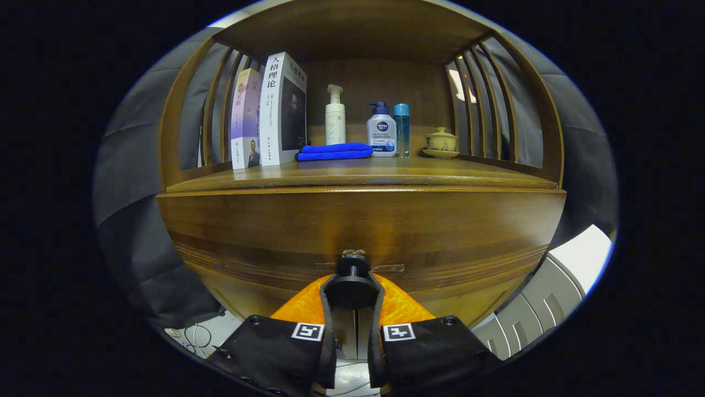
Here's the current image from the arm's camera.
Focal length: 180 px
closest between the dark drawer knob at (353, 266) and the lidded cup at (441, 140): the dark drawer knob
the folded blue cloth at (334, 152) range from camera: 30.7 cm
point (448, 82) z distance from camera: 35.2 cm
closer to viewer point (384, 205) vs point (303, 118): point (384, 205)
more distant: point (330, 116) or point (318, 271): point (330, 116)
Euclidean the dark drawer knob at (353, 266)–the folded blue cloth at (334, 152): 24.0 cm
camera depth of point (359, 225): 13.7 cm
